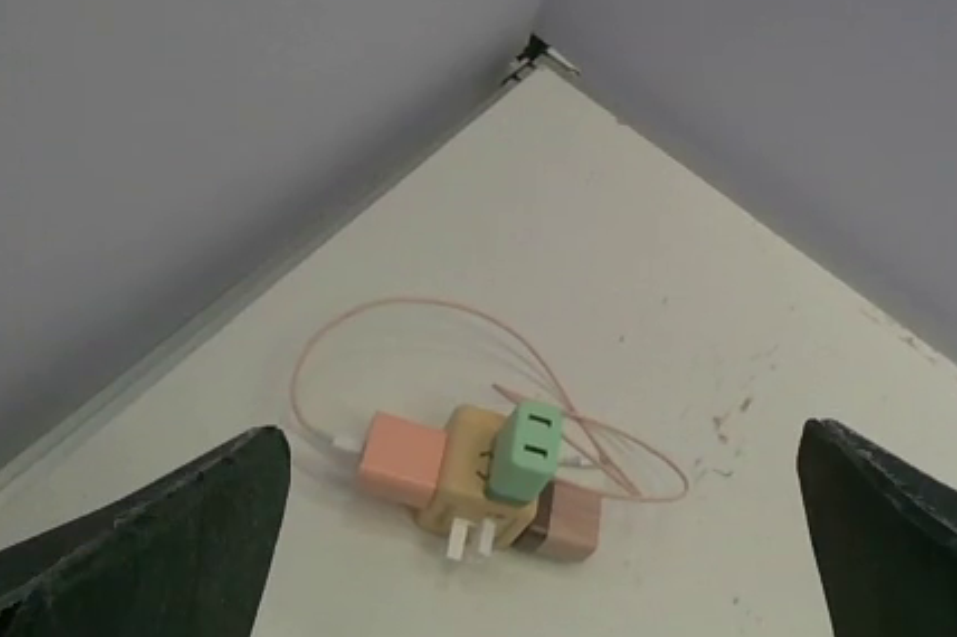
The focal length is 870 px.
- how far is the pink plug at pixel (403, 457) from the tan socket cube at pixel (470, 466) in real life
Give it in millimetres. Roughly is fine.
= 36
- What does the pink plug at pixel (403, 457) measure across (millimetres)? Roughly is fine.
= 41
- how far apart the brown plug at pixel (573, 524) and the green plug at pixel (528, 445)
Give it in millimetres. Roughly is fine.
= 87
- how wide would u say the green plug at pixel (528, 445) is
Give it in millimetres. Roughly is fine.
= 33
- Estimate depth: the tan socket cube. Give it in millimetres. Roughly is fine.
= 470
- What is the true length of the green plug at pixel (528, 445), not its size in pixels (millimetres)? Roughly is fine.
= 54
